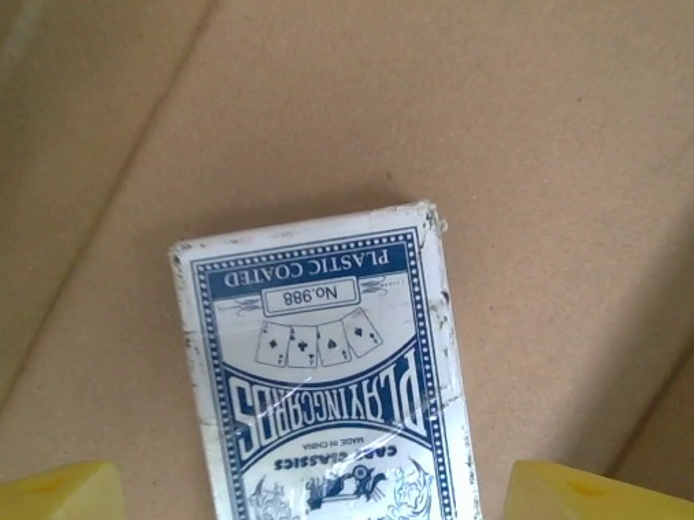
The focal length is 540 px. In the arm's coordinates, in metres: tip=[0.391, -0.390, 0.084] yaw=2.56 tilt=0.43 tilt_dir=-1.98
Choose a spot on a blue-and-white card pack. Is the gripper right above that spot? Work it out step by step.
Blue-and-white card pack: pixel (326, 398)
Where the gripper would land: (324, 432)
Error right in the image ≈ 0.000 m
Error up in the image ≈ 0.007 m
Image right, in the arm's axes = (cos(yaw), sin(yaw)) = (cos(2.56), sin(2.56)) = (-0.836, 0.549)
Image up, in the arm's axes = (-sin(yaw), cos(yaw)) = (-0.549, -0.836)
Move = error right * image right + error up * image up = 0.000 * (-0.836, 0.549) + 0.007 * (-0.549, -0.836) = (-0.004, -0.006) m
Goal = tip + move = (0.391, -0.390) + (-0.004, -0.006) = (0.387, -0.396) m
Distance to move = sqrt((-0.004)^2 + (-0.006)^2) = 0.007 m
Lined up (within 0.02 m)? 0.007 < 0.02, so yes
